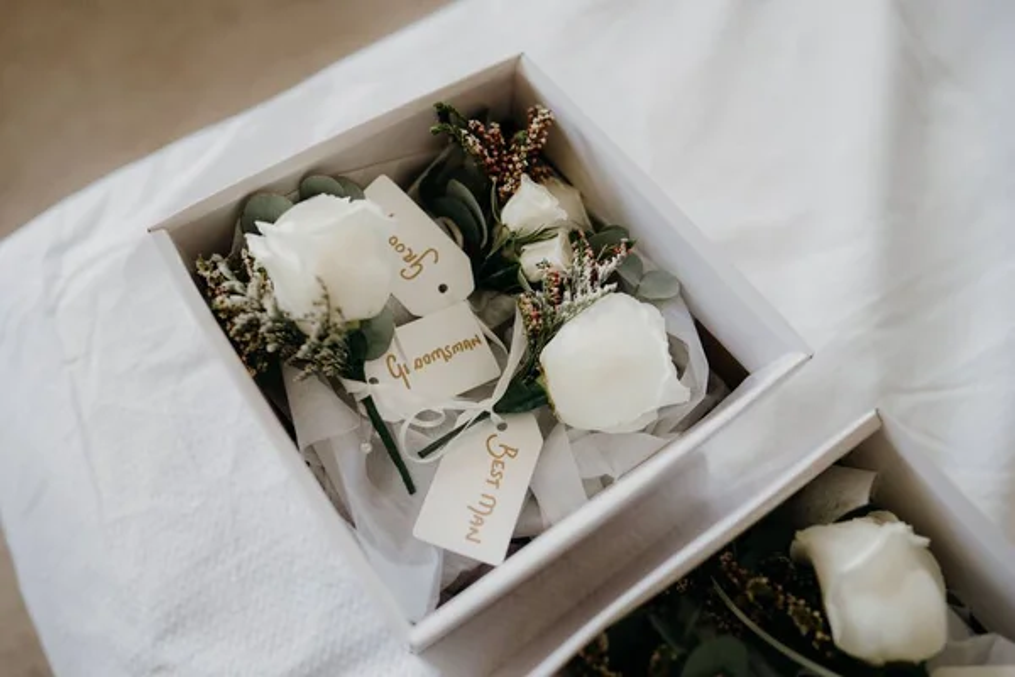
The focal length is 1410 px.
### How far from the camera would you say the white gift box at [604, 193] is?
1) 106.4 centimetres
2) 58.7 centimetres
2) 58.7 centimetres

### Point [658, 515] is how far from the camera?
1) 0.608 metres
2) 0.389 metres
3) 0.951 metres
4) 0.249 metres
1) 0.608 metres

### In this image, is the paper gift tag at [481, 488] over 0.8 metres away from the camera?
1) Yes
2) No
2) No

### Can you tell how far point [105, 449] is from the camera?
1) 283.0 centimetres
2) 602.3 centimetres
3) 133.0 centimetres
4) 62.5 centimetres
4) 62.5 centimetres

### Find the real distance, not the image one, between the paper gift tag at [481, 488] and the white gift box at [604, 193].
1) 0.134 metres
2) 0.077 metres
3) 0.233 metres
1) 0.134 metres

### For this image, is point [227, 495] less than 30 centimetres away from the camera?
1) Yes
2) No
2) No

